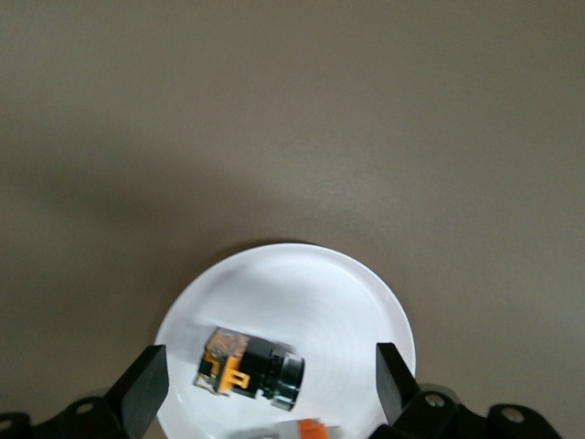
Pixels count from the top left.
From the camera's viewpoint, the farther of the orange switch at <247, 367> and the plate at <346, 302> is the plate.
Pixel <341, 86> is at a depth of 25.1 centimeters.
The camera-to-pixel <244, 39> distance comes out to 24.0 centimeters.
